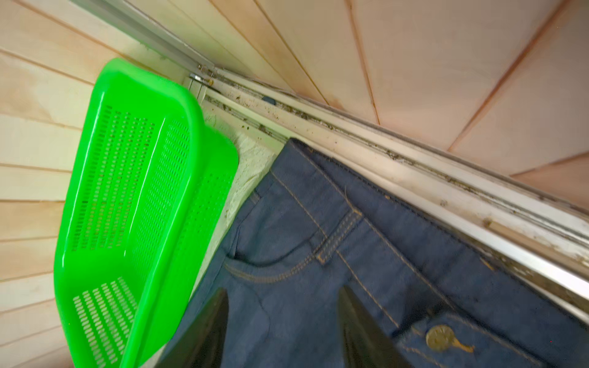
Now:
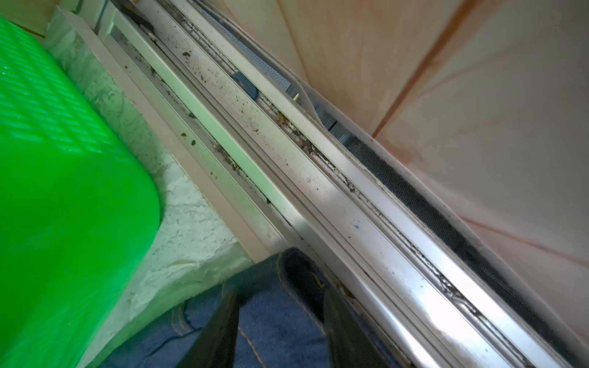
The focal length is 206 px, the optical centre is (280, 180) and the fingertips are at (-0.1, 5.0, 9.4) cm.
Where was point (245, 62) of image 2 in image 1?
[267, 90]
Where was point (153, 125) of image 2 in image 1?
[229, 124]
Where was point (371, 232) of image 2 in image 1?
[346, 143]
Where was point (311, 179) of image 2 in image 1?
[308, 129]
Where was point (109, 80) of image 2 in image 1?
[208, 113]
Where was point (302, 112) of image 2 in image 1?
[298, 101]
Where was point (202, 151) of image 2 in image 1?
[252, 130]
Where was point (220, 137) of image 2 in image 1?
[260, 120]
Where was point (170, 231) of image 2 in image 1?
[243, 166]
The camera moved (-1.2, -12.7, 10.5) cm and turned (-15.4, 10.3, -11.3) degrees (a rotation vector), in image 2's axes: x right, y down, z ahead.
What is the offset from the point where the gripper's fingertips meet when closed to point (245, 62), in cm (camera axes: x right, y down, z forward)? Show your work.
Same point in image 1: (267, 90)
Lens distortion: small, but non-square pixels can throw off triangulation
Estimated depth ≈ 15.3 cm
Right of the camera ≈ -2.6 cm
Down from the camera ≈ -8.2 cm
From the fingertips = (right, down, depth) - fingertips = (-2.6, -8.2, 15.3) - (-0.1, 5.0, 9.4) = (-2.5, -13.2, 5.9) cm
Is that point where the fingertips would close? no
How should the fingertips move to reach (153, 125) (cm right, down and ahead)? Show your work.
Same point in image 1: (229, 124)
Lens distortion: small
Without the rotation = (229, 124) rotated by (15.4, -10.3, 11.3) degrees = (198, 37)
Shift in y = 37 - 125 = -88 px
Pixels from centre = 37 - 180 = -143 px
Depth = (focal length · move down - pixels from centre · move ahead) / shift = (206 · (-12.7) - (-143) · 10.5) / (-88) = (-2616.2 - (-1501.5)) / (-88) = -1114.7 / (-88) = 12.7 cm
Right of the camera ≈ -7.8 cm
Down from the camera ≈ -3.2 cm
From the fingertips = (right, down, depth) - fingertips = (-7.8, -3.2, 12.7) - (-0.1, 5.0, 9.4) = (-7.7, -8.2, 3.3) cm
Is that point where the fingertips would close? no
